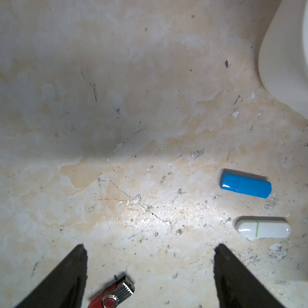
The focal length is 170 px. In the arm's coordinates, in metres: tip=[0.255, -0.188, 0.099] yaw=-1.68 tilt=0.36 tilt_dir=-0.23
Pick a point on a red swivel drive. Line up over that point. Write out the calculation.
Red swivel drive: at (113, 294)
Where the gripper would land: (153, 195)
Gap right in the image ≈ -0.044 m
Gap up in the image ≈ -0.102 m
Image right, in the arm's axes = (cos(yaw), sin(yaw)) = (cos(-1.68), sin(-1.68)) = (-0.109, -0.994)
Image up, in the arm's axes = (-sin(yaw), cos(yaw)) = (0.994, -0.109)
Move = gap right * image right + gap up * image up = -0.044 * (-0.109, -0.994) + (-0.102) * (0.994, -0.109) = (-0.097, 0.055) m
New position = tip + move = (0.255, -0.188) + (-0.097, 0.055) = (0.158, -0.133) m
Length of the move = sqrt((-0.097)^2 + 0.055^2) = 0.112 m
Lined up before moving (within 0.02 m)? 0.112 >= 0.02, so no
